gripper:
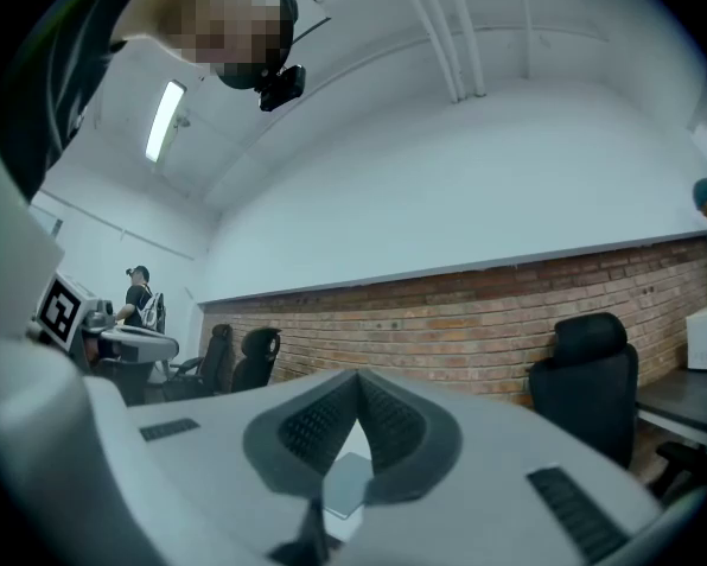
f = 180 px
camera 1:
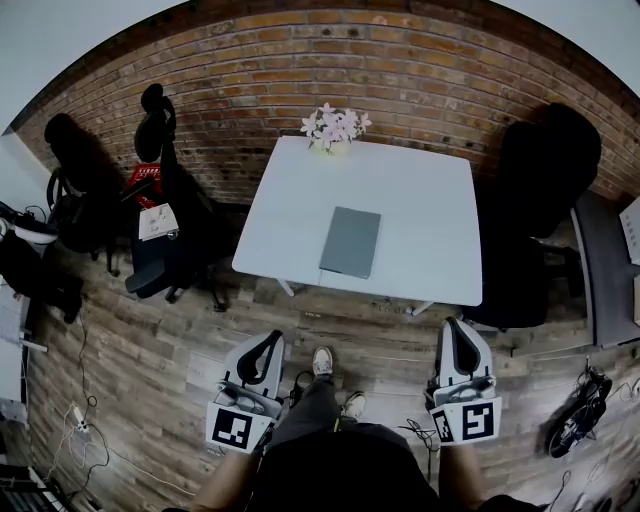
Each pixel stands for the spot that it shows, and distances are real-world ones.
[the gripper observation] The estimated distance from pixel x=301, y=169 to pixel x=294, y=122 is 2 feet.
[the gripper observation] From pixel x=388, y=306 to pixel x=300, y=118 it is 7 feet.
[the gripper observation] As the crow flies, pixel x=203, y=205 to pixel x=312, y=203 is 10 feet.
